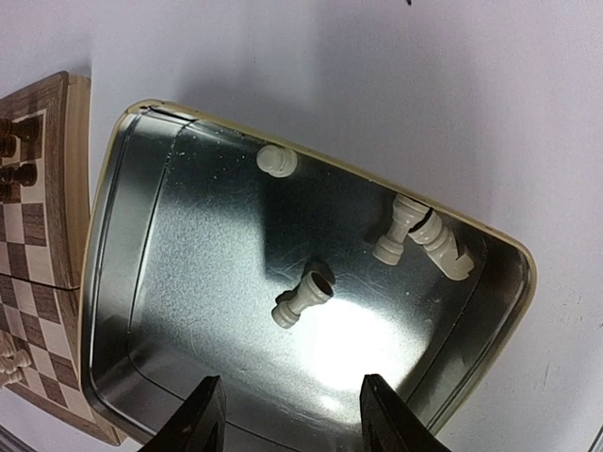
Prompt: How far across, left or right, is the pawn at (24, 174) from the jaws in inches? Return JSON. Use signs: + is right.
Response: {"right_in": -7}

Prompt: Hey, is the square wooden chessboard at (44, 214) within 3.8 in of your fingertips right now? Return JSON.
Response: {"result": false}

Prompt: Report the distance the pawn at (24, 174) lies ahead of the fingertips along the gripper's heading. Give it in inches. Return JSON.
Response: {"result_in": 4}

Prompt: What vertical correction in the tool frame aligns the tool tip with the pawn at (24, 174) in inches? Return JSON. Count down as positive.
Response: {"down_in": -2}

